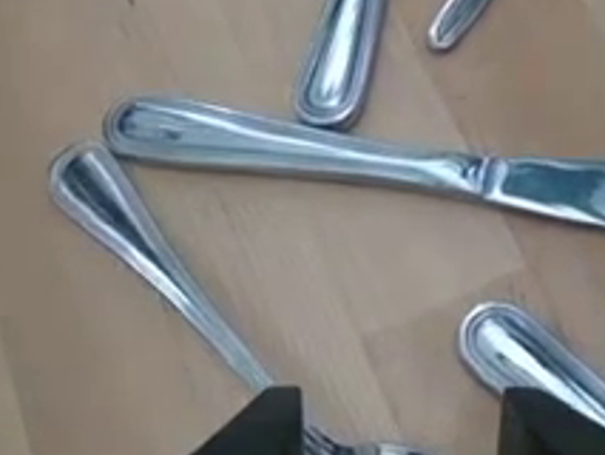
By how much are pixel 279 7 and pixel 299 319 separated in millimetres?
100

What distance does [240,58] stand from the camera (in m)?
0.283

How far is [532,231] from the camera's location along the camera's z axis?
0.804 feet

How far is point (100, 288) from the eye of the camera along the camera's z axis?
0.261 metres

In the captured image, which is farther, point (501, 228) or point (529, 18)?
point (529, 18)

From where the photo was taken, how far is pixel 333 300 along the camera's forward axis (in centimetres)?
24.8

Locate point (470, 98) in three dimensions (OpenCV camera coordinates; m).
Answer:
(0.047, -0.036, 0.264)

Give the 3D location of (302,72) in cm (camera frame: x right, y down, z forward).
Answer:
(0.0, -4.5, 27.7)

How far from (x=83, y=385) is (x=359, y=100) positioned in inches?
4.33

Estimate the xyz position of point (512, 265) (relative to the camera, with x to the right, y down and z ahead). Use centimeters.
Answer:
(5.5, 1.0, 24.2)

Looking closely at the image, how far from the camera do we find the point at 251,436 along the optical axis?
90 mm

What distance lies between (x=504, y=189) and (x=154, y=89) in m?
0.109

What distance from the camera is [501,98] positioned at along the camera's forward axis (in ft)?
0.860

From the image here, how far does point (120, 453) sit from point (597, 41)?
0.173 metres

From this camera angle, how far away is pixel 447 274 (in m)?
0.244

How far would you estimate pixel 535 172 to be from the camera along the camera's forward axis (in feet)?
0.813

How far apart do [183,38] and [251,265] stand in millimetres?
80

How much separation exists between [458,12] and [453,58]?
0.014 meters

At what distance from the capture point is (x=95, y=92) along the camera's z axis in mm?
288
